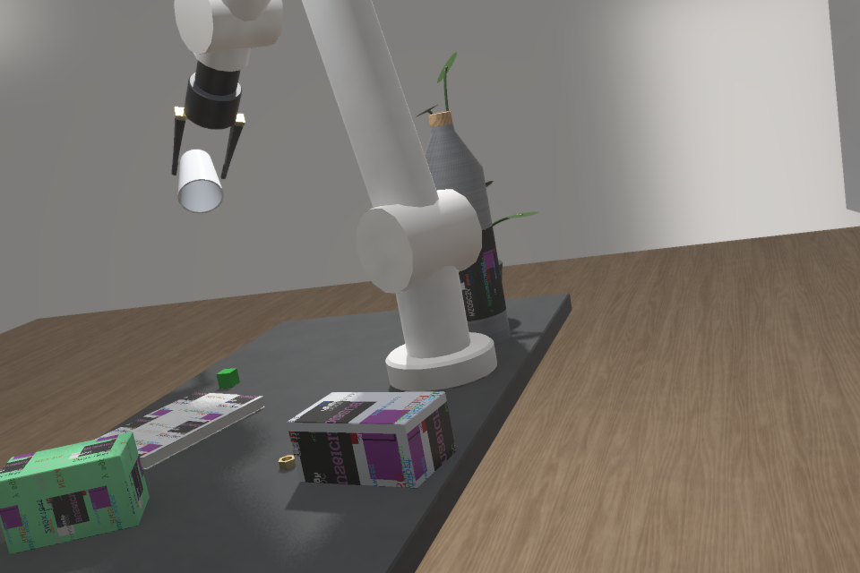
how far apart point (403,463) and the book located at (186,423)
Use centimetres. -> 37.0
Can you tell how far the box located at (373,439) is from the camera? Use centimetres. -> 83.6
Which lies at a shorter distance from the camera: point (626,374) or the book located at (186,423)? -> book located at (186,423)
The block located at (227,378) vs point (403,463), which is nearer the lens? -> point (403,463)
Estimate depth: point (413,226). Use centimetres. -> 104.9
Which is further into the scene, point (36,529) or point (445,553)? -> point (445,553)
